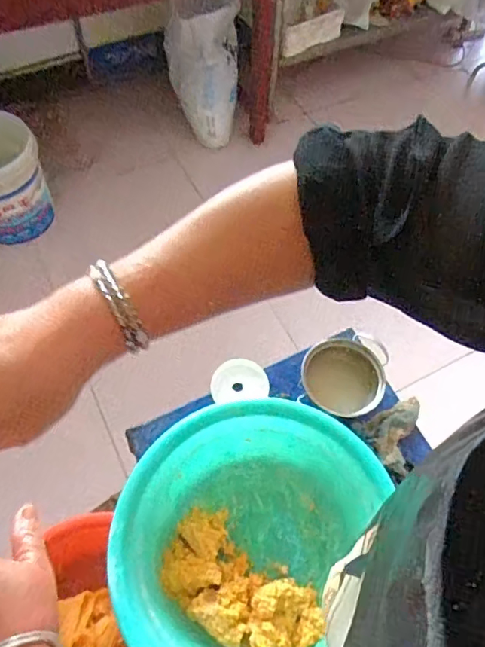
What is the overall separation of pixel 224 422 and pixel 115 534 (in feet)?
0.750

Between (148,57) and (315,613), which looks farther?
(148,57)

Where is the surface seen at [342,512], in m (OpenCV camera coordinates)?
(0.177, 0.335, 0.911)

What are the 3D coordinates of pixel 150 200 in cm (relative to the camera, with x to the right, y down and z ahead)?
(-38.6, -51.9, 216.4)

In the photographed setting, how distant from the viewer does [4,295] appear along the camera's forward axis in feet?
6.089

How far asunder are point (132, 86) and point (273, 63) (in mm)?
536

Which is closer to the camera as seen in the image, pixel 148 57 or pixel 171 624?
pixel 171 624

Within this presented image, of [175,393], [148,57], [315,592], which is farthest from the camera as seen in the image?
[148,57]

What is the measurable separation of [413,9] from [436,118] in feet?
1.987

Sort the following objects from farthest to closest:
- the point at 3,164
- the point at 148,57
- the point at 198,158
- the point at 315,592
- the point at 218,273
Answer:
the point at 198,158
the point at 148,57
the point at 3,164
the point at 315,592
the point at 218,273

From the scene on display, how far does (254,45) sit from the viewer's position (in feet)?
5.894

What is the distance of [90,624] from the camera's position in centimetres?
103.4

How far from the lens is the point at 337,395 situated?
3.283 ft

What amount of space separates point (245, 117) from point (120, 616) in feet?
5.828

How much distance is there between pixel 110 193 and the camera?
2138 millimetres

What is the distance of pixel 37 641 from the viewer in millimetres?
320

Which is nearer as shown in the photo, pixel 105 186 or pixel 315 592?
pixel 315 592

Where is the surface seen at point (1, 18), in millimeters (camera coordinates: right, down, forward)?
(-686, -871, 1462)

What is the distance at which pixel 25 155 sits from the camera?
1591 mm

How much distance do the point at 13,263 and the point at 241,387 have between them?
123.2cm

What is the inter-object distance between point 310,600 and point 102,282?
0.740m

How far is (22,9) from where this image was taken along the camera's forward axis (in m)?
1.434

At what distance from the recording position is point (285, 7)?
1.718 meters
